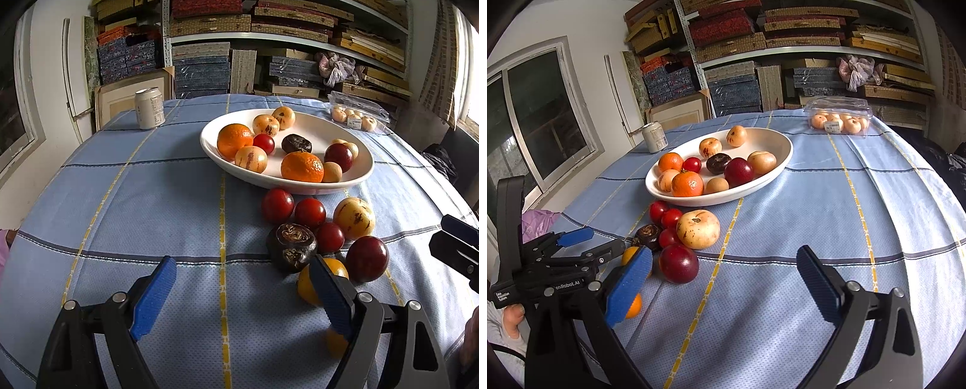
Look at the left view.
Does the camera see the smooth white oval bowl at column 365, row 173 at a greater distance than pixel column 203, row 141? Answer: nope
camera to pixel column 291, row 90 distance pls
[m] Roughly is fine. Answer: roughly 1.20 metres
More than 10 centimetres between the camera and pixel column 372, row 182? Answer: yep
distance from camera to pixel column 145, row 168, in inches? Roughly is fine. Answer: roughly 10 inches
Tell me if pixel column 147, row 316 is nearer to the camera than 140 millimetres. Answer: yep
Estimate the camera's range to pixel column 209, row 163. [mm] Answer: roughly 268 millimetres
